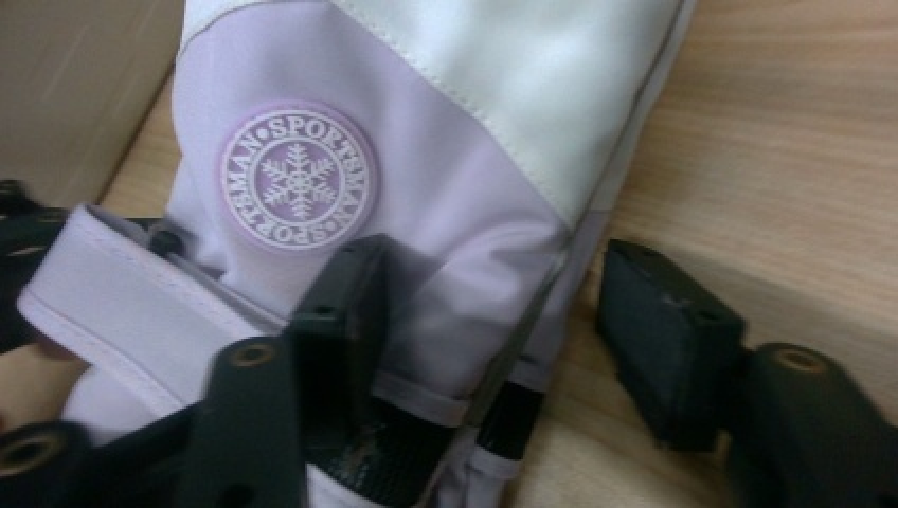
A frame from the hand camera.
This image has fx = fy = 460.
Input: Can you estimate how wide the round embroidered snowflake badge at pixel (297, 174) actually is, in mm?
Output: Roughly 32 millimetres.
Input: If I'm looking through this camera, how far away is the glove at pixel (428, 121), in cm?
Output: Its depth is about 8.7 centimetres.
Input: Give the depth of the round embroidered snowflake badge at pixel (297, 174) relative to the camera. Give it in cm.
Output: Roughly 9.1 centimetres from the viewpoint.
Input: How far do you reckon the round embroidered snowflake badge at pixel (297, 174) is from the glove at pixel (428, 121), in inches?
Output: 1.1 inches
